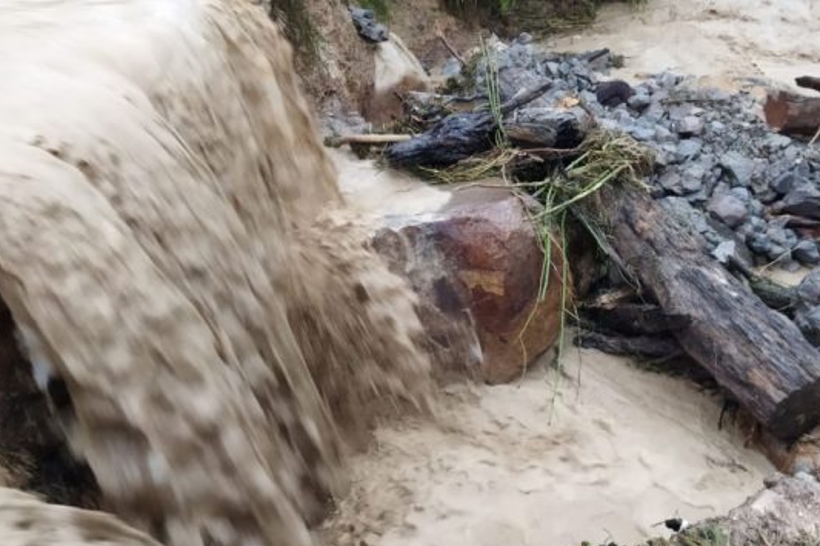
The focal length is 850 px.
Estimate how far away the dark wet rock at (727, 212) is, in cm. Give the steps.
Edges: (712, 196), (744, 221)
Real size ~ 25.4 cm
Apparent size = sqrt((744 - 712)**2 + (221 - 196)**2) = 41 px
Distance = focal length * real size / apparent size = 850 * 25.4 / 41 = 526.6 cm
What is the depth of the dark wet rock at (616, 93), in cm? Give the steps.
Edges: (594, 91), (634, 91)
Real size ~ 31.5 cm
Apparent size = 634 - 594 = 40 px
Distance = focal length * real size / apparent size = 850 * 31.5 / 40 = 669.4 cm
